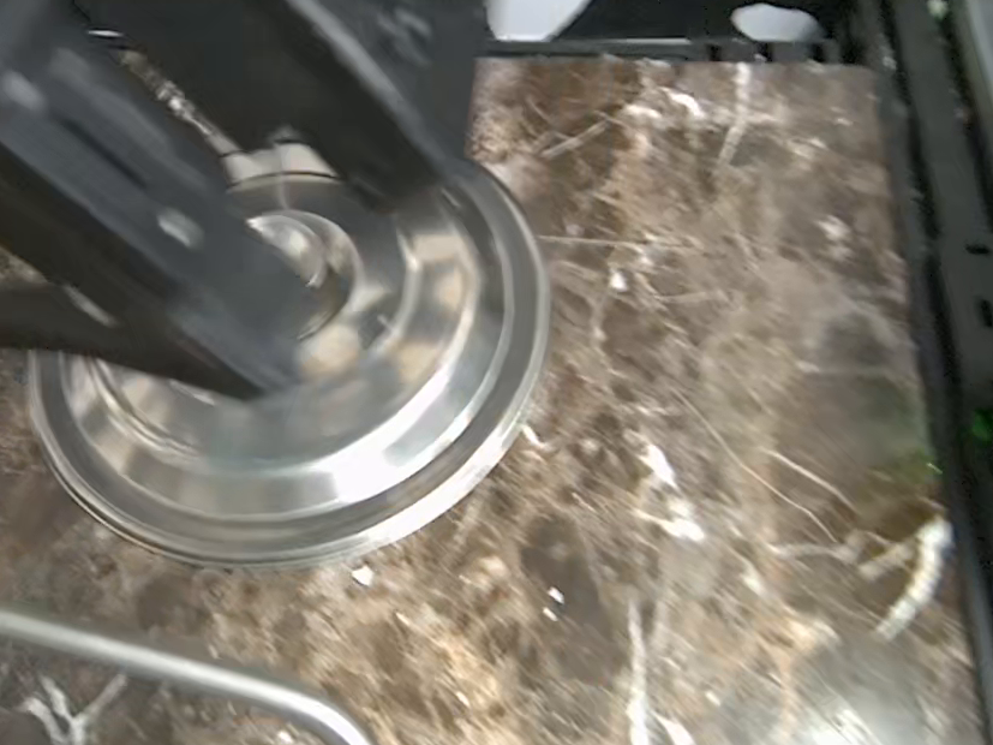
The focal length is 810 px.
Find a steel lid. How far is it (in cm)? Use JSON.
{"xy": [295, 477], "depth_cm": 35.7}
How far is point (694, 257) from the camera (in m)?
0.401
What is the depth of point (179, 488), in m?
0.363
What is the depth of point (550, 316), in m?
0.392
